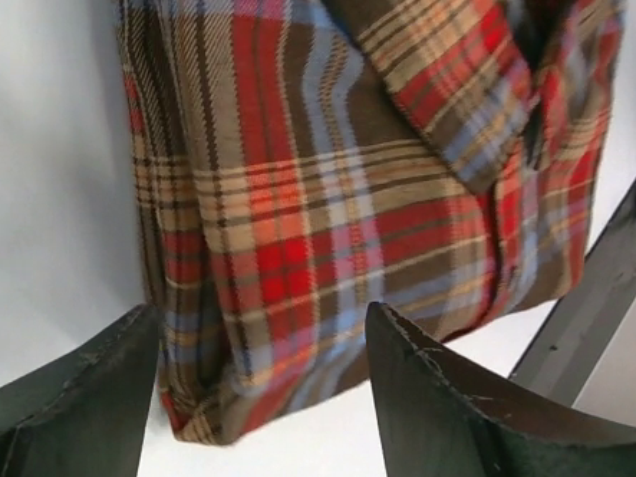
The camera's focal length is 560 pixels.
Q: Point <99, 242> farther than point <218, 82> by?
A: About 1.2 inches
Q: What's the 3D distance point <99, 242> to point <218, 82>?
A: About 2.7 inches
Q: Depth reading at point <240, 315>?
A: About 6.4 inches
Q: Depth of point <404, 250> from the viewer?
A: About 8.0 inches
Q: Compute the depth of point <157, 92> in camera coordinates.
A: About 6.2 inches
